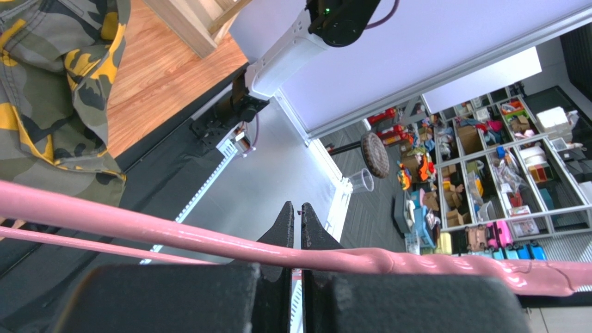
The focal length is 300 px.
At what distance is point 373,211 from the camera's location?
330.8cm

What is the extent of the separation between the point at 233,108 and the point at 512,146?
4887 mm

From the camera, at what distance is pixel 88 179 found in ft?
1.485

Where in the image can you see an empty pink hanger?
(208,239)

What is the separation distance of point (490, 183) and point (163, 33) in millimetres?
4717

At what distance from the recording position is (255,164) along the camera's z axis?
0.769 m

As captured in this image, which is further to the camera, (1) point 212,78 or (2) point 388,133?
(2) point 388,133

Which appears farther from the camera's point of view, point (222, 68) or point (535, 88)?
point (535, 88)

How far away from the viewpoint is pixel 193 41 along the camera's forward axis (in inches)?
27.23

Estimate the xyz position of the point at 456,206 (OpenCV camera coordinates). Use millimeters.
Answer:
(2254, 534, 4300)

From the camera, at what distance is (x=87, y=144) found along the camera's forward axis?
0.442 meters

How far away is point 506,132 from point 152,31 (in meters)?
5.422

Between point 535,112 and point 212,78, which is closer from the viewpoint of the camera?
point 212,78

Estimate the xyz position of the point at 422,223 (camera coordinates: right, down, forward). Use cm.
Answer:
(157.0, 69.3, 382.8)

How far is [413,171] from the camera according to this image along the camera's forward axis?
14.259 ft

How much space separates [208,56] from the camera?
752 millimetres

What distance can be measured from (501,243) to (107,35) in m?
4.236

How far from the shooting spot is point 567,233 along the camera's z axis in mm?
3569
